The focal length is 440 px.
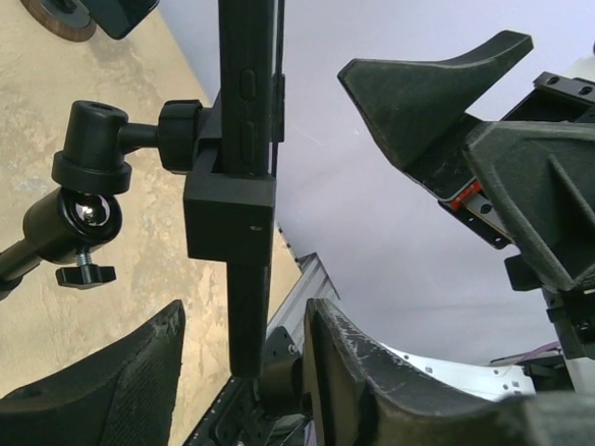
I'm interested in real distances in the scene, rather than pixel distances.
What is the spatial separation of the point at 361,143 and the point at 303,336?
0.308 meters

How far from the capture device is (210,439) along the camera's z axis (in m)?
0.445

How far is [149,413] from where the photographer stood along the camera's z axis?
0.102 m

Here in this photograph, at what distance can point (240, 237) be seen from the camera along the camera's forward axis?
0.367 ft

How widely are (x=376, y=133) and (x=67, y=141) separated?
0.156 meters

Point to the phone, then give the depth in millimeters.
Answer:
(248, 138), 105 millimeters

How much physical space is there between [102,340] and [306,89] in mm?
468

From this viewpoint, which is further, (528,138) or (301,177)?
(301,177)

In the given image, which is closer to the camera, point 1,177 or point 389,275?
point 1,177

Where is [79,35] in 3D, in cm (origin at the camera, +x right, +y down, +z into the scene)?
(-24.6, -21.3, 48.6)

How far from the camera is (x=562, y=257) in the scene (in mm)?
176

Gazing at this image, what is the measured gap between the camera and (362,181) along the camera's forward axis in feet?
2.311

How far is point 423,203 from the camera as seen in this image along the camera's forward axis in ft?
2.247

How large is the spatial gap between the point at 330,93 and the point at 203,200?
599 mm

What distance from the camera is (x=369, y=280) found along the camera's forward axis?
76.9 cm

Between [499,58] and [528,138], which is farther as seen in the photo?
[499,58]

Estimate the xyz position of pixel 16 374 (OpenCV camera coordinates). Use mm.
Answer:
(-213, 115, 316)

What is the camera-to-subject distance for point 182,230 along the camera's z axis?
0.526 meters
